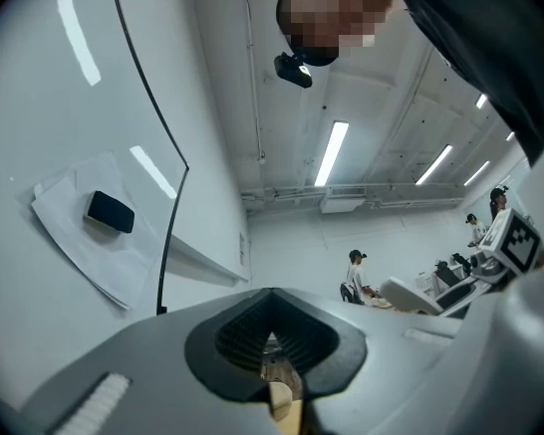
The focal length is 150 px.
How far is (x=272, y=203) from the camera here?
3678 millimetres

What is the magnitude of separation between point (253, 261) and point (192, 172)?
251.7 cm

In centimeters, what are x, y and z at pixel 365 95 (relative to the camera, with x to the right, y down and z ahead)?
(133.0, -177.7, 159.8)

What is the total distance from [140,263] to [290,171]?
281.8 centimetres

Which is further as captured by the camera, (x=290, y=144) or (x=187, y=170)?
(x=290, y=144)

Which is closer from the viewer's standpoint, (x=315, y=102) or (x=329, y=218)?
(x=315, y=102)

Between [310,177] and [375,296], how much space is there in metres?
2.47

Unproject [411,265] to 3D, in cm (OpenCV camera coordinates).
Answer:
(359.5, 123.2, 292.1)

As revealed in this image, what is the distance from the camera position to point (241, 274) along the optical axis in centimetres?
228.0

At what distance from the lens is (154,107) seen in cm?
36.4

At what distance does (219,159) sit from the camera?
5.678 ft

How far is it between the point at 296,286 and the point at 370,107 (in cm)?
346.9

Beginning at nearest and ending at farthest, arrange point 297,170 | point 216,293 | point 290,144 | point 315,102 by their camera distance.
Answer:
1. point 216,293
2. point 315,102
3. point 290,144
4. point 297,170

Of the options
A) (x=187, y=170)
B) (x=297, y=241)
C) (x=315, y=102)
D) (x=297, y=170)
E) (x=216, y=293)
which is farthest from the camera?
(x=297, y=241)

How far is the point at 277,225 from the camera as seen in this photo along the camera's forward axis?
11.689 feet

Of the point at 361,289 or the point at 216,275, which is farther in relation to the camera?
the point at 361,289

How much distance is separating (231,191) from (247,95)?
1.36 m

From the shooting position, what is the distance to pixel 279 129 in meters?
2.10

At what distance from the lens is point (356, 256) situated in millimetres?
2234

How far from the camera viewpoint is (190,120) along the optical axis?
94.9 cm

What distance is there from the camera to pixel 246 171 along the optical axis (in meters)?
2.60

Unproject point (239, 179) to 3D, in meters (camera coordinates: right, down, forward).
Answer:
(-0.606, -0.709, 2.739)

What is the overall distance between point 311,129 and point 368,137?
3.584 feet
